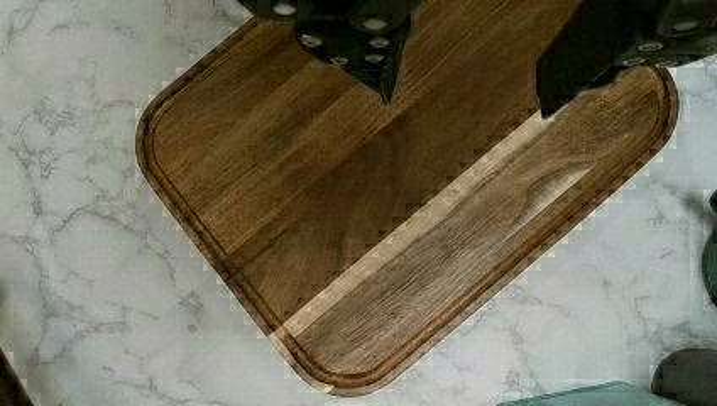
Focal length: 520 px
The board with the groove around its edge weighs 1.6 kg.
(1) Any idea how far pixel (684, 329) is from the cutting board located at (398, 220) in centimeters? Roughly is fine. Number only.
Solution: 24
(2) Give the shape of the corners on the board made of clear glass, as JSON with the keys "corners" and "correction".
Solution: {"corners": "rounded", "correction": "The board is made of wood, not clear glass."}
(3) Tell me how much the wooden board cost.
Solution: I can't tell what the wooden board cost from a photo.
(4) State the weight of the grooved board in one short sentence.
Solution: The grooved board weighs 1.6 kg.
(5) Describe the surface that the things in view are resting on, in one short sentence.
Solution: They are on a pale, marble-patterned surface with grey veins.
